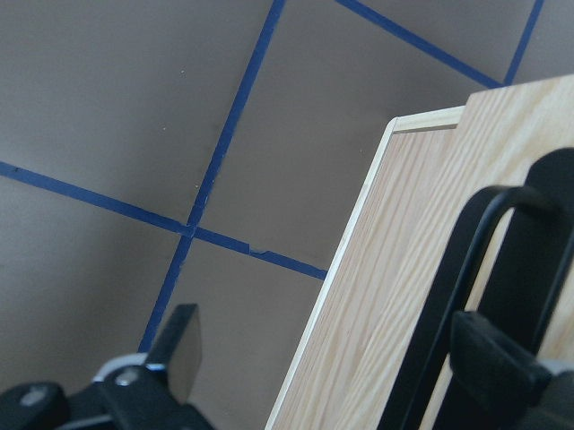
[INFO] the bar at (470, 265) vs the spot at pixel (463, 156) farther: the spot at pixel (463, 156)
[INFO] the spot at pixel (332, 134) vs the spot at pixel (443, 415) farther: the spot at pixel (332, 134)
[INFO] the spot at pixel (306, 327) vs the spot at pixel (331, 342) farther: the spot at pixel (306, 327)
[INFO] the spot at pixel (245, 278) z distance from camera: 374 mm
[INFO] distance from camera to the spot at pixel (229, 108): 350 mm
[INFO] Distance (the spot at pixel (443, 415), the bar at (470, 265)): 58 mm
